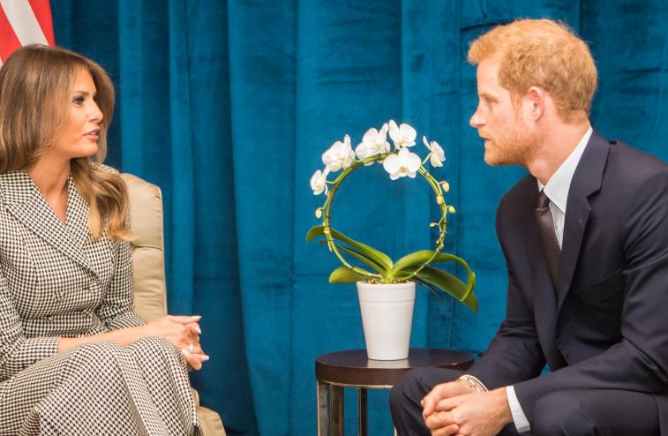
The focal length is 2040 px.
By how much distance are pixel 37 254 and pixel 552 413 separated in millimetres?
1469

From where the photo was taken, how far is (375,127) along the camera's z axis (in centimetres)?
606

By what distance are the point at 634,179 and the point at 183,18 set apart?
2798 mm

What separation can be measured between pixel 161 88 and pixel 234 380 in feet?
3.16

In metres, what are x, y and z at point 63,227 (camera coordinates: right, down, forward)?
(-0.61, 0.02, 4.60)

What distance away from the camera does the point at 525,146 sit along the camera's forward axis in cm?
400

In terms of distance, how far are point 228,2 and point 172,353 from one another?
216cm

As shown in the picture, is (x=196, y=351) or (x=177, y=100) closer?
(x=196, y=351)

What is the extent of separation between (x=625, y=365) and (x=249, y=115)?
2795 millimetres

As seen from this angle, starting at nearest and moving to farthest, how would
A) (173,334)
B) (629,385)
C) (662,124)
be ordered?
(629,385), (173,334), (662,124)

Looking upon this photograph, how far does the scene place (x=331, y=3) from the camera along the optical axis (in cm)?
602

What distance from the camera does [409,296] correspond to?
15.7 feet

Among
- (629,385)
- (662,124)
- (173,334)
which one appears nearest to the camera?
(629,385)

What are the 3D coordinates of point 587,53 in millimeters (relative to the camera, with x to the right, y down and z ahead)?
(493, -321, 3974)

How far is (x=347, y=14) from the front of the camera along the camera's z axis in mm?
6033

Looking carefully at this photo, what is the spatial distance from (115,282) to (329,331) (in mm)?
1472

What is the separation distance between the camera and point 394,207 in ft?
19.8

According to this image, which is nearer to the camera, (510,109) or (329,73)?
(510,109)

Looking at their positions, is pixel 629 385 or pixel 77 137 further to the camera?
pixel 77 137

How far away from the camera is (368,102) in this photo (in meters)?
6.04

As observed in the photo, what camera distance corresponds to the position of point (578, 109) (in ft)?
13.0

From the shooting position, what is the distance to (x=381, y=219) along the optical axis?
6.05 metres

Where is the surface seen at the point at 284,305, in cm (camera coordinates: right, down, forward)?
(-15, 27, 627)
